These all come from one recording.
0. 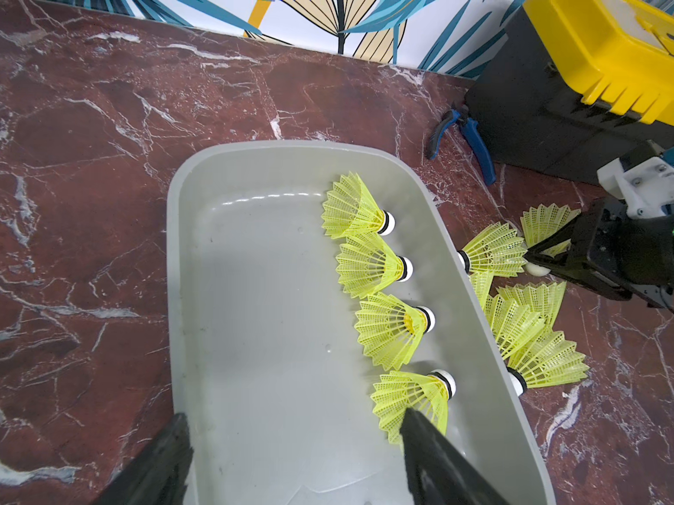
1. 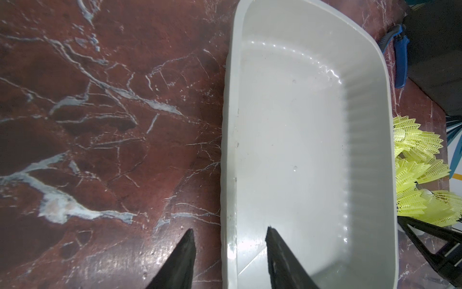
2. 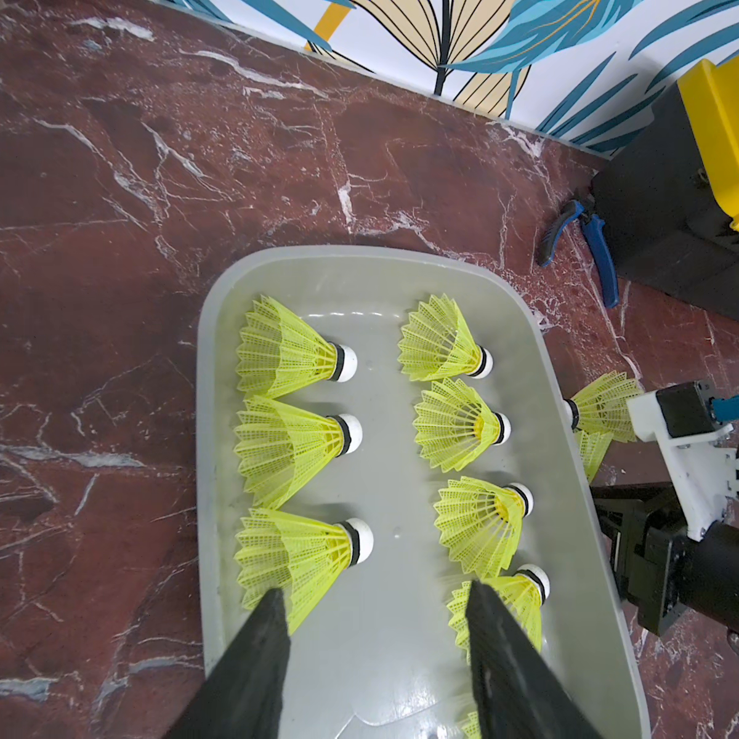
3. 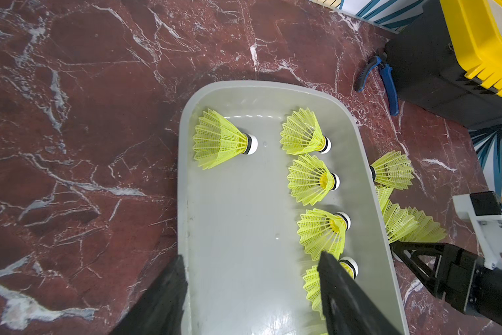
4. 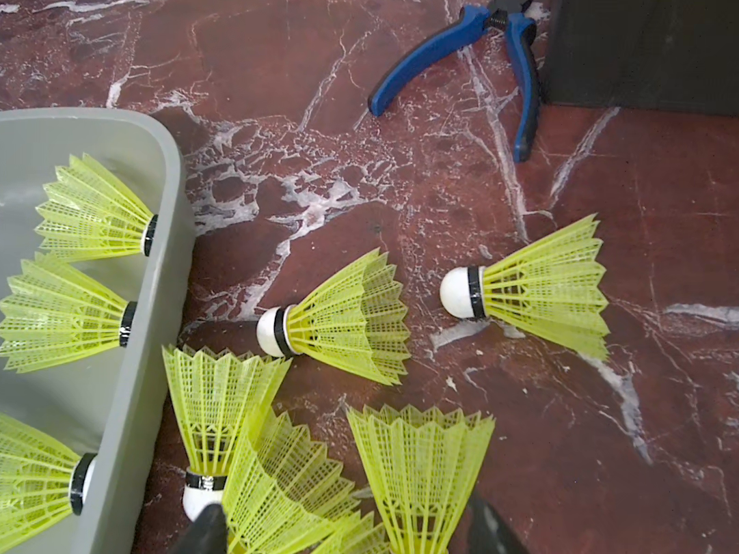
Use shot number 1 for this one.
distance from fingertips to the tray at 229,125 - 3 inches
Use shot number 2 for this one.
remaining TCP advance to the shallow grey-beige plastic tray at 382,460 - 7 inches
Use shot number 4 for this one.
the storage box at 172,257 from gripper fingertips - 8 inches
